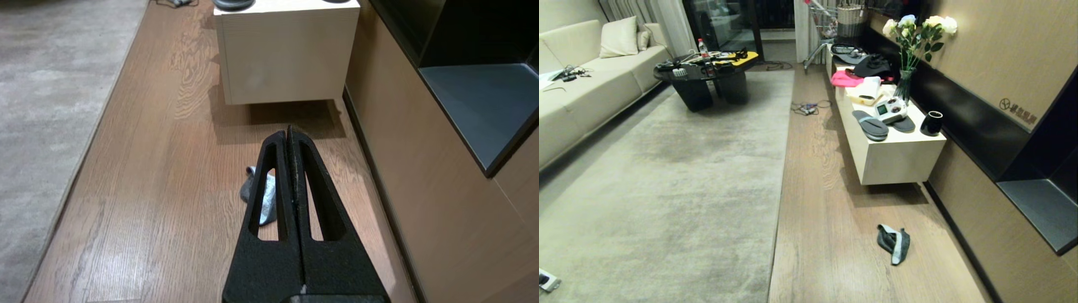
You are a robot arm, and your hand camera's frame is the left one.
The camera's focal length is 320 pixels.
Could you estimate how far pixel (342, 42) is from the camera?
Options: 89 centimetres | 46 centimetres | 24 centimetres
89 centimetres
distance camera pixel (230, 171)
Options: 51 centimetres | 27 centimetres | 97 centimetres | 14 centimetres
97 centimetres
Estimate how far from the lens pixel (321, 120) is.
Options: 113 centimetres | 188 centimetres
113 centimetres
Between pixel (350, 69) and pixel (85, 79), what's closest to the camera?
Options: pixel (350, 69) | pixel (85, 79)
pixel (350, 69)
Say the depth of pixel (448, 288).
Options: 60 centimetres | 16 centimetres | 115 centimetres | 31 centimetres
60 centimetres
